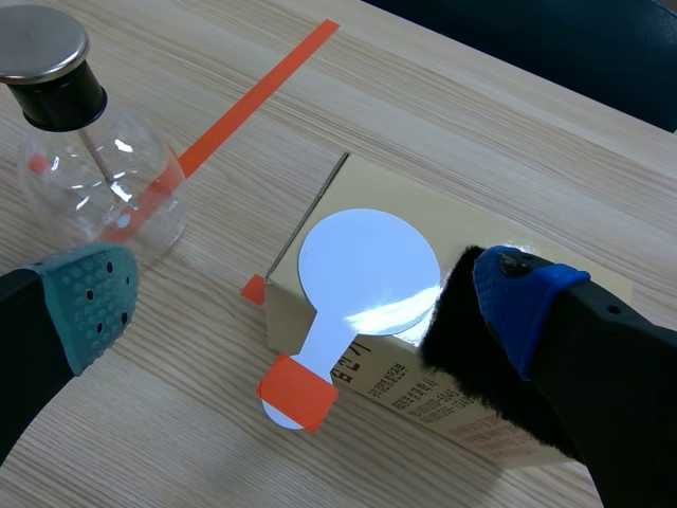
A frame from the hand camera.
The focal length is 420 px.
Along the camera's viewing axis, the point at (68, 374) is 9 cm out.
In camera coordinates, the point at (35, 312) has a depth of 8 cm.
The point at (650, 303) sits 34 cm from the camera.
